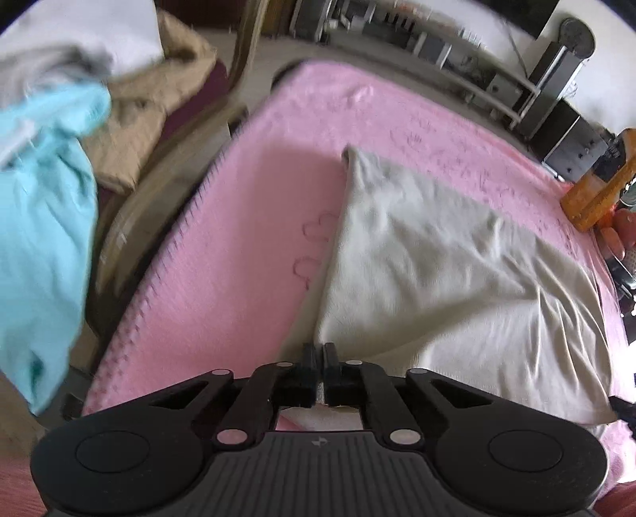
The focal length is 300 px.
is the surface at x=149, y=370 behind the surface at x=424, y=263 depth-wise No
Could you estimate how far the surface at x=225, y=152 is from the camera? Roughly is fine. 25 cm, roughly.
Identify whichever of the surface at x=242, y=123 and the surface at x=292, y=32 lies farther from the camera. The surface at x=292, y=32, it's more distant.
